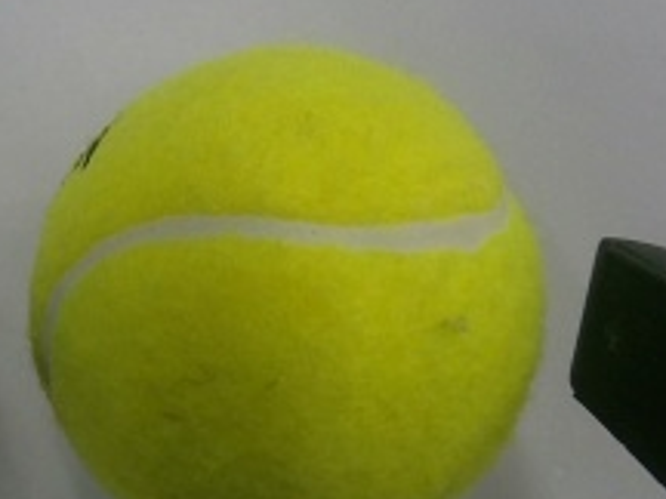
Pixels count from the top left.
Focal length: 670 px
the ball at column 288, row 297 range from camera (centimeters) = 6.5
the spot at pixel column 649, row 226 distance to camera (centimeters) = 14.7
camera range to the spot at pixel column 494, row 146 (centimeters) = 14.4
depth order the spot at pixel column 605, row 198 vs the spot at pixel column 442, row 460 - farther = spot at pixel column 605, row 198
